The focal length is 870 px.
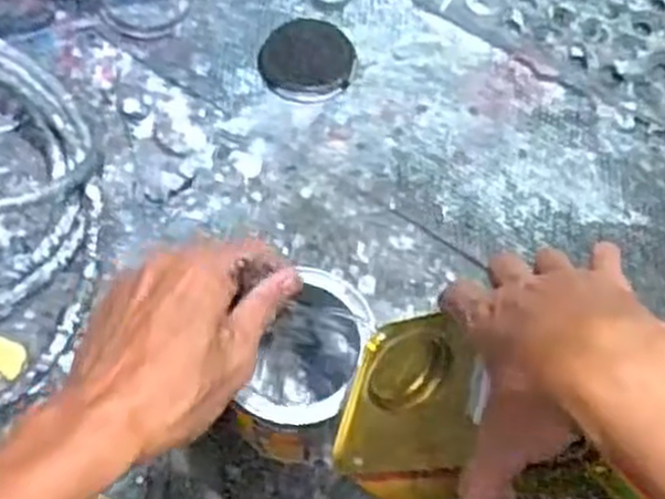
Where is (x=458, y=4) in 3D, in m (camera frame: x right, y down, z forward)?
(0.123, -0.237, 0.852)

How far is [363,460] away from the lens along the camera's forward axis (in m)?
0.484

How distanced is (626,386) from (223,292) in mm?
180

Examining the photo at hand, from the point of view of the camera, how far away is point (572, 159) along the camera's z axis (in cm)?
80.5

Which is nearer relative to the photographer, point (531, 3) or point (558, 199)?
point (558, 199)

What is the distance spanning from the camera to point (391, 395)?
1.637 ft

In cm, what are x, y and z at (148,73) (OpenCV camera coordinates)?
(-17.8, -17.0, 83.9)

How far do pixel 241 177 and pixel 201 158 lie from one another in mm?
41

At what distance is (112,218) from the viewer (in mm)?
753

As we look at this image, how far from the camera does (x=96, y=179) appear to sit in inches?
30.30

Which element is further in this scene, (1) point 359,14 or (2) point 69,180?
(1) point 359,14

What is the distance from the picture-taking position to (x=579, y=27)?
0.862m

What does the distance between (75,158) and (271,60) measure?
8.31 inches

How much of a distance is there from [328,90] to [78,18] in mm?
261

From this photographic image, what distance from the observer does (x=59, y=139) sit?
759mm

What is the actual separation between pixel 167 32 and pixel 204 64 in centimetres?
5.1

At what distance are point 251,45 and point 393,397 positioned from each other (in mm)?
465

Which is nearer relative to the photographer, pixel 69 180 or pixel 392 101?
pixel 69 180

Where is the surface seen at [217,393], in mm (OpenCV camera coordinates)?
(-52, 65, 388)

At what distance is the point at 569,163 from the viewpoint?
0.803m

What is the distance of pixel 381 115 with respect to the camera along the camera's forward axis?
2.673ft
